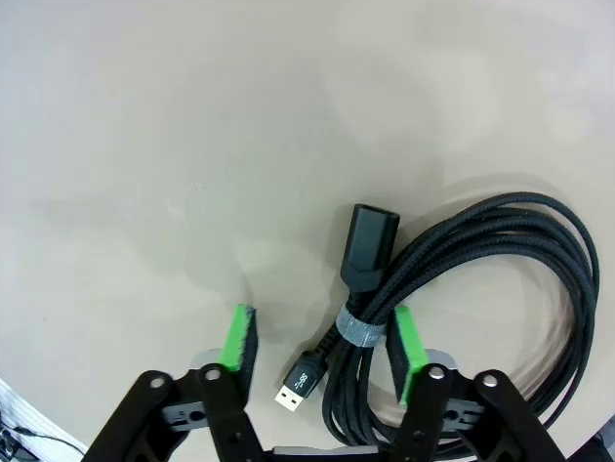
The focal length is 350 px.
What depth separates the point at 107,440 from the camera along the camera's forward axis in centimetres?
6.8

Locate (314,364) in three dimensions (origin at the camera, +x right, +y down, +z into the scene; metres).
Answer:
(0.003, 0.062, 0.156)

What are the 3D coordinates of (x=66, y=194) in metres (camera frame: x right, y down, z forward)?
(-0.119, -0.018, 0.145)

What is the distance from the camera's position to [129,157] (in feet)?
0.454

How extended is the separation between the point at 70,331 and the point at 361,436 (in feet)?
0.574

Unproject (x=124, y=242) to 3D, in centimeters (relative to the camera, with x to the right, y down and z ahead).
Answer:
(-8.6, 0.5, 15.1)

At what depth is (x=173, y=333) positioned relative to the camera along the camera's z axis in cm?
16.5

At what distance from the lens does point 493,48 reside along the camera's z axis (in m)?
0.115

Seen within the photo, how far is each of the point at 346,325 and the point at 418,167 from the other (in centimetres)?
7.0

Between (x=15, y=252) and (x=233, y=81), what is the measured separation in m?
0.165

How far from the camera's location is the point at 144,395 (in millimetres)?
86

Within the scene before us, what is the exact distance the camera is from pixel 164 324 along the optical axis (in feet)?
0.538

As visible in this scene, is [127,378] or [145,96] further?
[127,378]

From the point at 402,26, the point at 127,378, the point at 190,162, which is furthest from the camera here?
the point at 127,378

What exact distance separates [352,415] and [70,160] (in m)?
0.181

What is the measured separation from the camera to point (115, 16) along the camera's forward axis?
118 mm

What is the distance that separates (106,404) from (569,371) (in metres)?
0.287

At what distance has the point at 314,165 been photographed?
0.136 metres

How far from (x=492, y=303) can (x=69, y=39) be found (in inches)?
9.37

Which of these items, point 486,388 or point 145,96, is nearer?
point 486,388

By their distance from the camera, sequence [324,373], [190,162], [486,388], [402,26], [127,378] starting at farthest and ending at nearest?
[127,378] > [324,373] > [190,162] > [402,26] > [486,388]

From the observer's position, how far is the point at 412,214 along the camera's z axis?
0.140 meters
